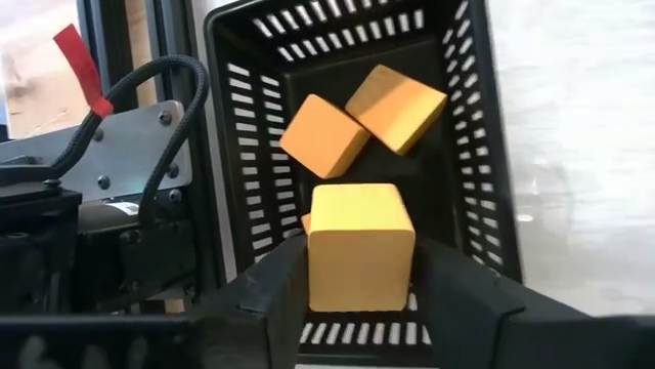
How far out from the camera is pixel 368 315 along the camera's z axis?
0.517 feet

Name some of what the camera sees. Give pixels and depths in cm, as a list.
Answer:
- orange cube (360, 246): 9.1 cm

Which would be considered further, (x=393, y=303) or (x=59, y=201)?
(x=59, y=201)

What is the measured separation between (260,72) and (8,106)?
0.22 metres

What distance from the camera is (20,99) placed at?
240 mm

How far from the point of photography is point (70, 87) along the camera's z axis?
0.727 feet

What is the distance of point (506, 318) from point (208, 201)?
0.569 feet

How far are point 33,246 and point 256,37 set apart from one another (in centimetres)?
11.9

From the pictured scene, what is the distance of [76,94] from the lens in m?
0.22

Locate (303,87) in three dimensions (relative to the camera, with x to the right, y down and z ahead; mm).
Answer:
(-15, -56, 187)

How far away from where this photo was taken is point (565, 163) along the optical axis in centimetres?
15.5

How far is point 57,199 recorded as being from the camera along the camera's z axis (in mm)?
125

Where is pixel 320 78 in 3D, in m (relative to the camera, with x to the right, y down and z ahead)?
(-0.005, -0.060, 0.184)

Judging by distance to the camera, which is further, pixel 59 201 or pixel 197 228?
pixel 197 228

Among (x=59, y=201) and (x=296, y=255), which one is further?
(x=59, y=201)

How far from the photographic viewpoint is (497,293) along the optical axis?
0.215ft

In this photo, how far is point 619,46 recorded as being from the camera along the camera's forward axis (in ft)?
0.48

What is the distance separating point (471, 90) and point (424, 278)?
78 millimetres
